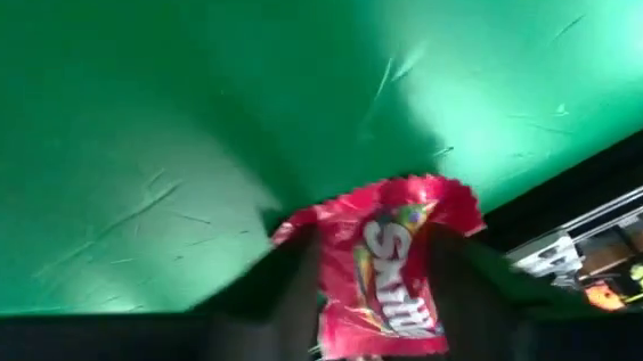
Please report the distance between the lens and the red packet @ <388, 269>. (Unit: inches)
The red packet @ <388, 269> sits about 4.3 in away.
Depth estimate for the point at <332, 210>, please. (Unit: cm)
Roughly 10.6 cm from the viewpoint.
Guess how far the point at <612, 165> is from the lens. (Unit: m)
0.139 m or so.
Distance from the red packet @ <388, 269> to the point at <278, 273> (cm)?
Roughly 4.8 cm.
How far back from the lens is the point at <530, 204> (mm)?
146 mm.
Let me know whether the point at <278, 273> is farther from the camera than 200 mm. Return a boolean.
False
